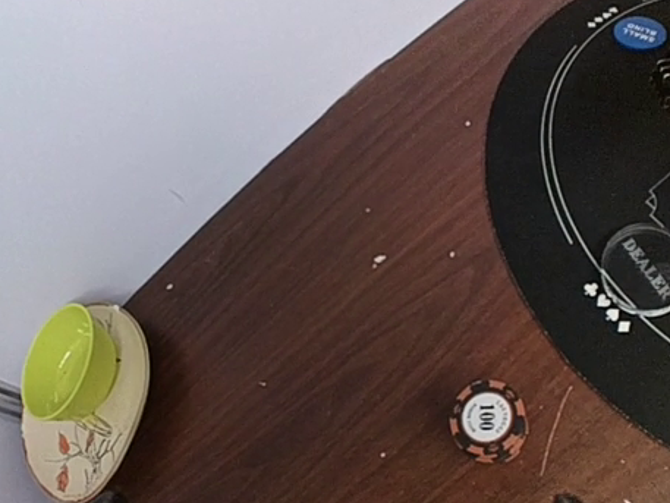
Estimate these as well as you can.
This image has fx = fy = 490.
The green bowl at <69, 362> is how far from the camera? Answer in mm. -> 432
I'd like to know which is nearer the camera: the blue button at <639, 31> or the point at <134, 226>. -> blue button at <639, 31>
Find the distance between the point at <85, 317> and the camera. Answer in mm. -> 411
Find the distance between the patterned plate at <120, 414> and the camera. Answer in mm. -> 393
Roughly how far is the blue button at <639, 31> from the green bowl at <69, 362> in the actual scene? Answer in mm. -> 618
